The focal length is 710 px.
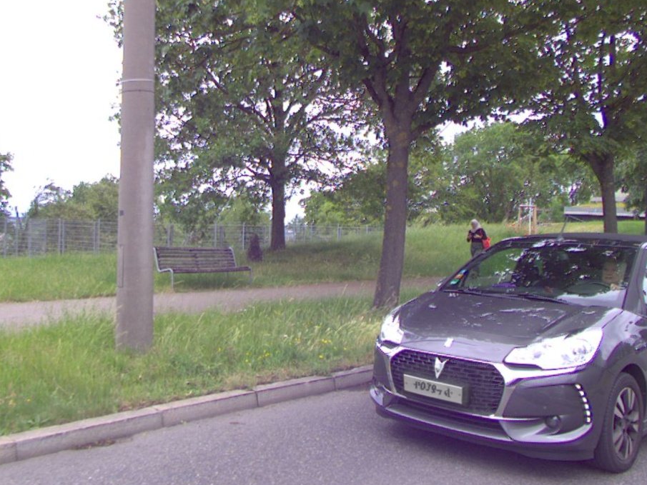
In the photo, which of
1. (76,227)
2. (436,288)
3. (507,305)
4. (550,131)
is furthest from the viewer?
(76,227)

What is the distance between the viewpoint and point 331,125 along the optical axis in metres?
23.1

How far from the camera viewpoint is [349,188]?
731 inches

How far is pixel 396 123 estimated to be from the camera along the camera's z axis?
10144 mm

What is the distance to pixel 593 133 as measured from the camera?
575 inches

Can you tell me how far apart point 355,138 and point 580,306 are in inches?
789

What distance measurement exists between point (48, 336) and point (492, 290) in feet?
14.7

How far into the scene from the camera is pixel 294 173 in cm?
2107

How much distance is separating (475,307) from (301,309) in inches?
206

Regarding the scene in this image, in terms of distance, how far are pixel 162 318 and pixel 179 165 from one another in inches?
505

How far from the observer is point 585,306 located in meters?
4.99

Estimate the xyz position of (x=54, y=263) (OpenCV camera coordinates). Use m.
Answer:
(-5.91, 0.45, 15.00)

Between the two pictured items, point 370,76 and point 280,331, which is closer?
point 280,331

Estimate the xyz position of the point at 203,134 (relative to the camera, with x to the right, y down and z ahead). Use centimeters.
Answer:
(-339, -293, 1966)

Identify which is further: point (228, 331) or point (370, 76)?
point (370, 76)

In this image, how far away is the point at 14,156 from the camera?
4782 centimetres

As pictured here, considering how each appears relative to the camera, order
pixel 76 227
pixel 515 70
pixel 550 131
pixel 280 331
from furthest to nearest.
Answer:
pixel 76 227, pixel 550 131, pixel 515 70, pixel 280 331

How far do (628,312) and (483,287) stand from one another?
3.28ft

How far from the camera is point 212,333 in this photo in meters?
7.90

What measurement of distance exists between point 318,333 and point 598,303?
3954 millimetres

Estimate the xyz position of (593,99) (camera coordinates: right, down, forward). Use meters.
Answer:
(6.27, -3.27, 17.96)

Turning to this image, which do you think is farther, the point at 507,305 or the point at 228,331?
the point at 228,331

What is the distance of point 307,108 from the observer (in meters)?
18.8
